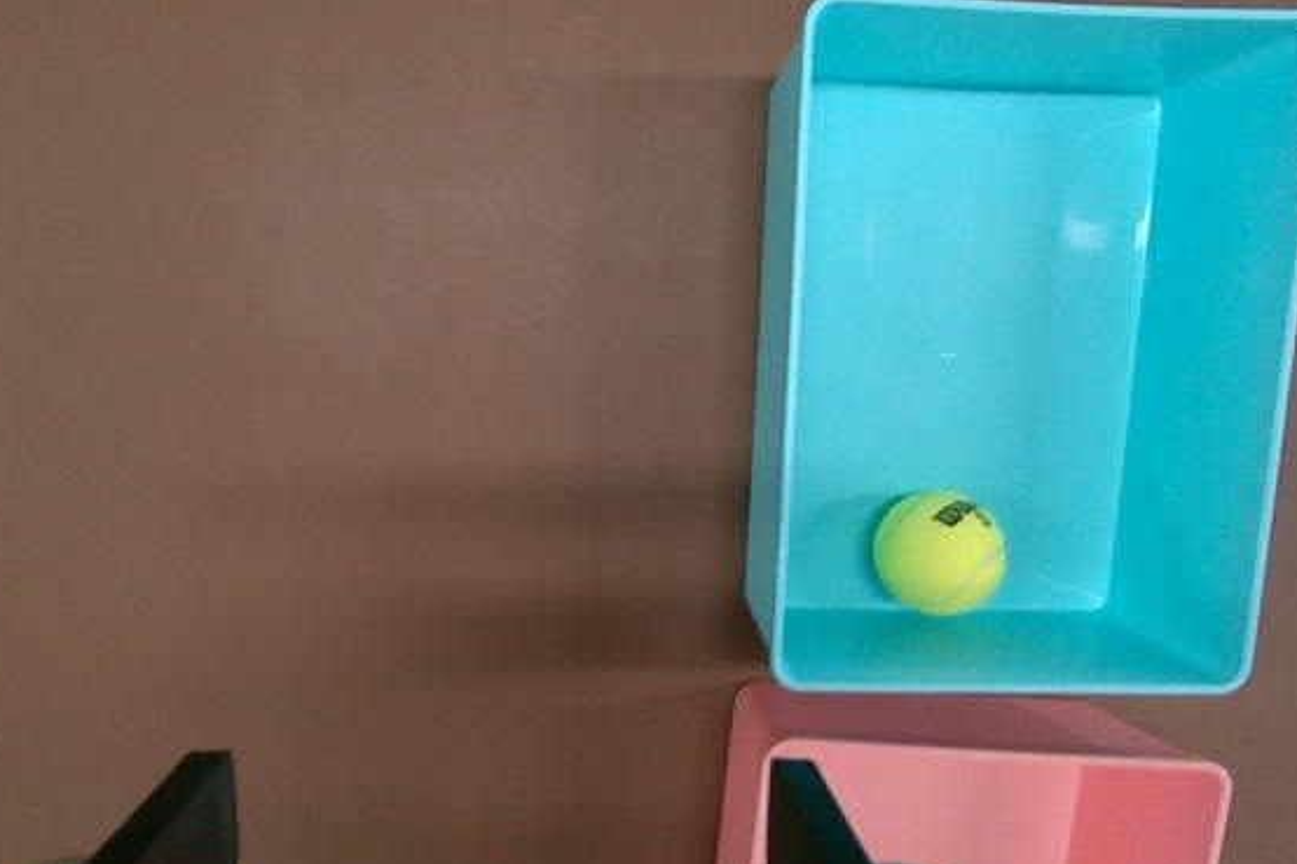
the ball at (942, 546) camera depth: 48 cm
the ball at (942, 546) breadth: 7 cm
